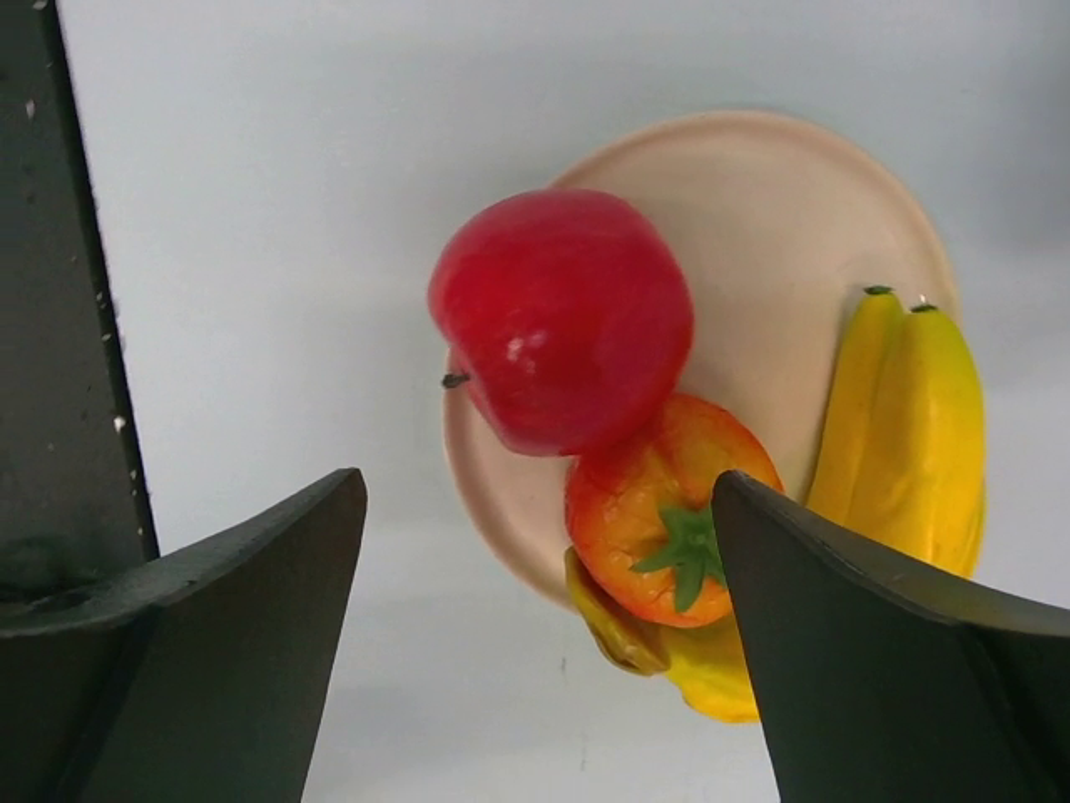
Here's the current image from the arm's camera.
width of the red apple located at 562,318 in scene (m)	0.07
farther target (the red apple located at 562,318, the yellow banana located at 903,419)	yellow banana
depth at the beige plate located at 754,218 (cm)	25
